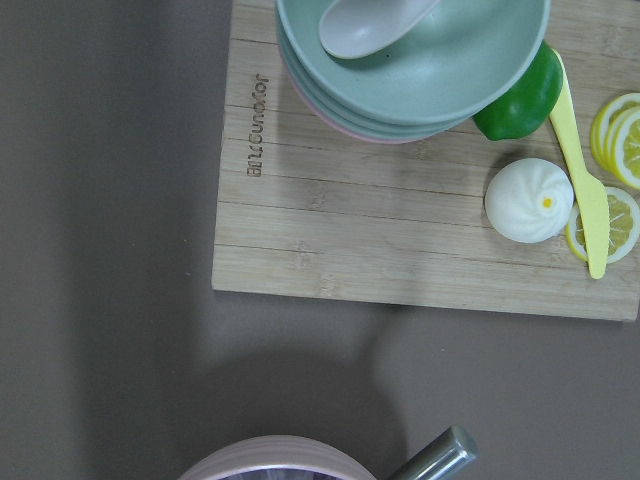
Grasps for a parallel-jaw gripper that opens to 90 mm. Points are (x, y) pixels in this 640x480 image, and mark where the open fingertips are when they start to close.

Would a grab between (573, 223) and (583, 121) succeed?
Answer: No

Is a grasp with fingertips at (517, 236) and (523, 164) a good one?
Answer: No

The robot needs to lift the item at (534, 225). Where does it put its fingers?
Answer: [[517, 256], [524, 144]]

